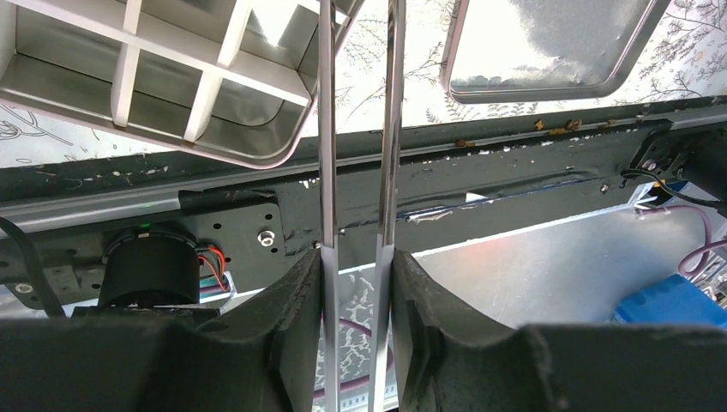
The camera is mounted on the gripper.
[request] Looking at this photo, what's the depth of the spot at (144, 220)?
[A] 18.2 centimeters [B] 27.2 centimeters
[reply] [B]
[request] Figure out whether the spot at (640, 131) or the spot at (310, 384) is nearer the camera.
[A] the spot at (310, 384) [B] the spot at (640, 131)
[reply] [A]
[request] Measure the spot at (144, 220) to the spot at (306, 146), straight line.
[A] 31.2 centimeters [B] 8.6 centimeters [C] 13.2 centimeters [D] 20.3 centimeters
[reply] [C]
